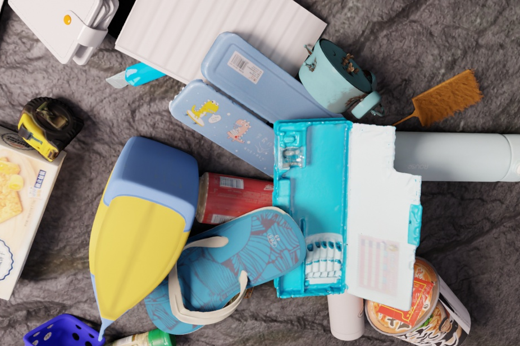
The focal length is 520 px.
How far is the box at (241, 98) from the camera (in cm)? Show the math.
Opposite edges: (223, 32), (334, 117)
Actual size ≈ 17.2 cm
Apparent size = √((334 - 223)² + (117 - 32)²) = 140 px
Distance from the camera = focal length × actual size / apparent size = 520 × 17.2 / 140 = 63.9 cm
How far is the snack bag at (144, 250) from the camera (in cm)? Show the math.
Opposite edges: (171, 147), (99, 339)
Actual size ≈ 25.1 cm
Apparent size = √((171 - 99)² + (339 - 147)²) = 205 px
Distance from the camera = focal length × actual size / apparent size = 520 × 25.1 / 205 = 63.7 cm
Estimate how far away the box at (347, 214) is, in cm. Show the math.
Opposite edges: (343, 119), (343, 293)
Actual size ≈ 21.3 cm
Apparent size = 293 - 119 = 174 px
Distance from the camera = focal length × actual size / apparent size = 520 × 21.3 / 174 = 63.7 cm
